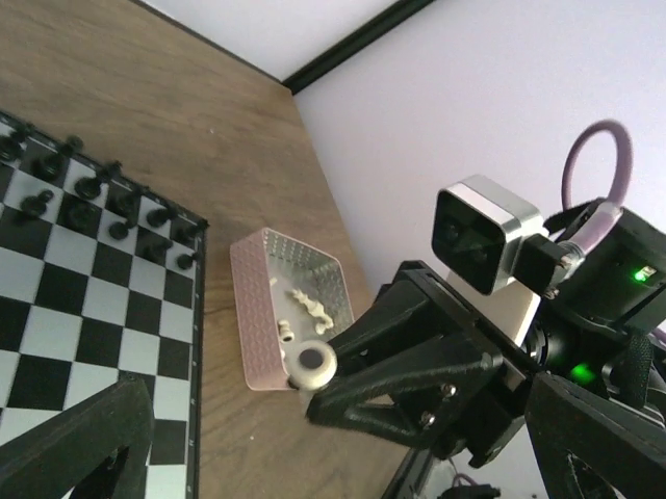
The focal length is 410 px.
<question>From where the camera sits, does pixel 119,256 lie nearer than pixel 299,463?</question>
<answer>yes</answer>
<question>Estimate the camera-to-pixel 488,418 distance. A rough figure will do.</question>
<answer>20 centimeters</answer>
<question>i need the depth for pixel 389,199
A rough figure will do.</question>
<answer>81 centimeters</answer>
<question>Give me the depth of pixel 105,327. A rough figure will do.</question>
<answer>30 centimeters</answer>
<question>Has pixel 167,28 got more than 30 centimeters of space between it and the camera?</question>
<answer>yes</answer>
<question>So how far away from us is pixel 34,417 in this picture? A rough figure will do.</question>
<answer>24 centimeters</answer>
